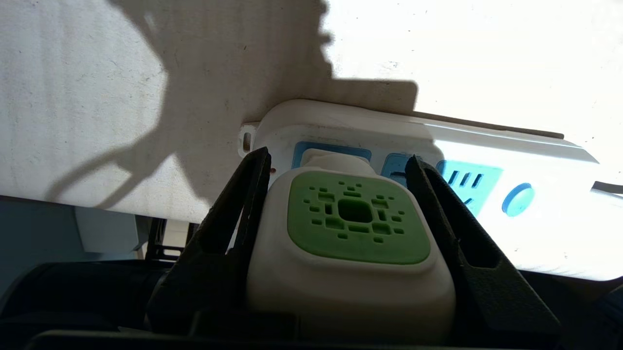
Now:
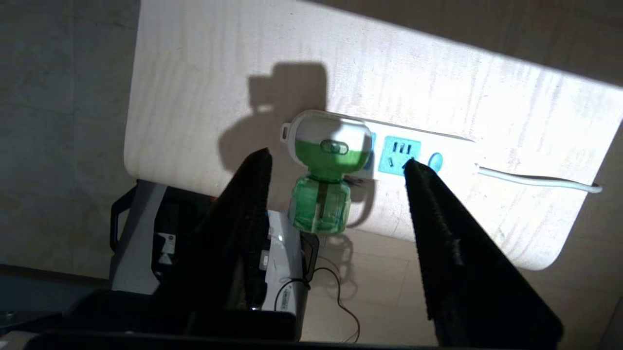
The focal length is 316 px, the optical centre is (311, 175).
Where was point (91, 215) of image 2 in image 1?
hidden
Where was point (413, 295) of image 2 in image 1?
hidden
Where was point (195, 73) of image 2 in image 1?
out of view
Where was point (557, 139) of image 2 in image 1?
out of view
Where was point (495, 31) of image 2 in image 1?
out of view
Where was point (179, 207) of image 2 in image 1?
hidden
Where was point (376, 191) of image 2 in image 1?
hidden
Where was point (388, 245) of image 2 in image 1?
hidden
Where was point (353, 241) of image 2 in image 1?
hidden
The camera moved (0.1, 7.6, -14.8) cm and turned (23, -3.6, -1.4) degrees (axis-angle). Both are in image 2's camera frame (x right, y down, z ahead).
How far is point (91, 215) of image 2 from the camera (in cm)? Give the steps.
In image 1: hidden, so can't triangulate
Estimated depth ≈ 111.7 cm
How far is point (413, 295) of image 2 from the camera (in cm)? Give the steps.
In image 1: hidden, so can't triangulate
Estimated depth ≈ 120.0 cm
